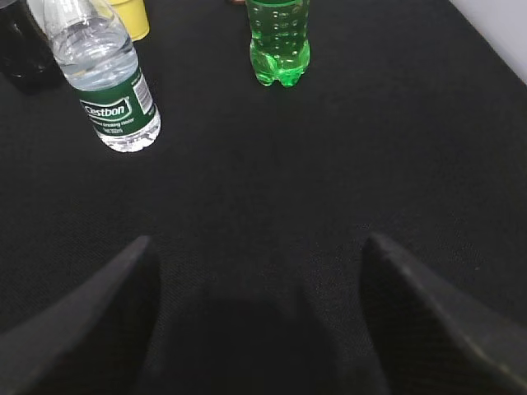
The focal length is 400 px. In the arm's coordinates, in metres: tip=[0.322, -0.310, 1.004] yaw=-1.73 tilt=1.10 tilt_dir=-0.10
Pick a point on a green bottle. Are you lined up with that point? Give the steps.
Green bottle: at (279, 42)
Going straight down, the gripper lands at: (292, 389)
Gap right in the picture: about 0.010 m (measured parallel to the ground, though from here the point appears left of the landing spot)
Gap up in the picture: about 0.279 m
Picture right, in the arm's axes = (cos(yaw), sin(yaw)) = (cos(-1.73), sin(-1.73)) = (-0.159, -0.987)
Picture up, in the arm's axes = (-sin(yaw), cos(yaw)) = (0.987, -0.159)
Move = gap right * picture right + gap up * picture up = 0.010 * (-0.159, -0.987) + 0.279 * (0.987, -0.159) = (0.274, -0.054) m
Goal = tip + move = (0.322, -0.310) + (0.274, -0.054) = (0.596, -0.364) m
Distance to move = sqrt(0.274^2 + (-0.054)^2) = 0.279 m
Lined up (within 0.02 m)? 0.279 >= 0.02, so no
